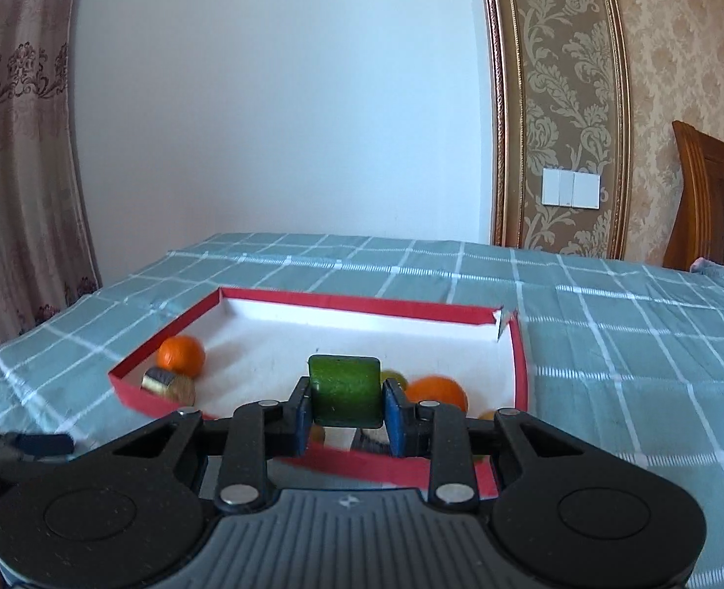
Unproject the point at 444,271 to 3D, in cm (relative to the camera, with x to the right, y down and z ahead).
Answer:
(12.2, -3.4, 53.2)

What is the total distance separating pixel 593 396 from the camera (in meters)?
0.26

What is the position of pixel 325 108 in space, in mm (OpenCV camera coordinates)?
(-86, -458, 823)

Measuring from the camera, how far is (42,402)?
248mm

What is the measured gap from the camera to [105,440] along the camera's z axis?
220 mm

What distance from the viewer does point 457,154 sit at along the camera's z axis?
0.85 metres

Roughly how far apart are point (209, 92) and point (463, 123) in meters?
0.66

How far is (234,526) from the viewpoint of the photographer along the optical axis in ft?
0.15

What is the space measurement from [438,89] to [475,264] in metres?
0.51

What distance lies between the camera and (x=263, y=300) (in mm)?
396

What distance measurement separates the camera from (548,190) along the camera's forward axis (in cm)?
78.4

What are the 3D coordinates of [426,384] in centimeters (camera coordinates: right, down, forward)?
(4.2, 5.8, 23.0)

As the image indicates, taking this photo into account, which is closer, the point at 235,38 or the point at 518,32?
the point at 518,32

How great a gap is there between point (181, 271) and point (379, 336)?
404 mm

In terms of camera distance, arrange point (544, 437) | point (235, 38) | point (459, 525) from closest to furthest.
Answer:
point (459, 525) < point (544, 437) < point (235, 38)

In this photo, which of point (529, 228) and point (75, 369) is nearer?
point (75, 369)

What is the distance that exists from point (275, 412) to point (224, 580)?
0.06m

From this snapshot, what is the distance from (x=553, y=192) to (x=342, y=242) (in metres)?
0.53

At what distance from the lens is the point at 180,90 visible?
2.629ft

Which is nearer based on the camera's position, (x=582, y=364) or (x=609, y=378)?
(x=609, y=378)

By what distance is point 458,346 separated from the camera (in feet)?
1.10

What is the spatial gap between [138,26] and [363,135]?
2.544 feet

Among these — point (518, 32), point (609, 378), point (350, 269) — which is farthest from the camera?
point (518, 32)
